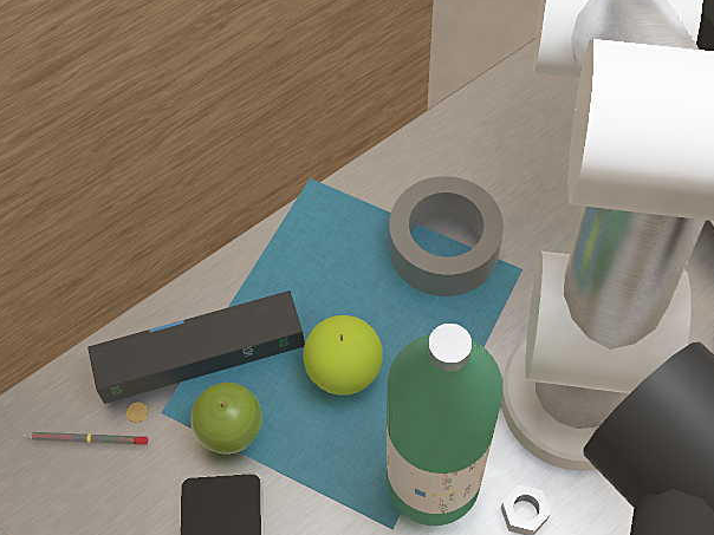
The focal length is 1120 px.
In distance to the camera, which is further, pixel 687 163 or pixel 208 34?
pixel 208 34

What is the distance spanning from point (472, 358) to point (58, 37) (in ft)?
2.440

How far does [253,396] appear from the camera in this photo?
1051 millimetres

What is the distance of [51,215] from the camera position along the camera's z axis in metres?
1.548

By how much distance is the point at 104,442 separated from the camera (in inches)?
42.37

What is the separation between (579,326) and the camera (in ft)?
2.901

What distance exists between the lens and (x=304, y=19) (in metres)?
1.597

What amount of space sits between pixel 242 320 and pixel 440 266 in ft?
0.661

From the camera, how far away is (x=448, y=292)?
113.6 cm

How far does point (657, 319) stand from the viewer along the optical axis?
866 millimetres

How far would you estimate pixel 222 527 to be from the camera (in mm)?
1032

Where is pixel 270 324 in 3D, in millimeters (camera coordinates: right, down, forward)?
(-85, 55, 1094)

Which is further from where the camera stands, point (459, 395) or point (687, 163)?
point (459, 395)

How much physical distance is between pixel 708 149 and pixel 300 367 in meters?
0.543

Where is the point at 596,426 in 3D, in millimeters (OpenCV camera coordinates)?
(222, 148, 1040)

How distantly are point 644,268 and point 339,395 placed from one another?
381mm

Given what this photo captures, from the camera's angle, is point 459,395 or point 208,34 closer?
point 459,395
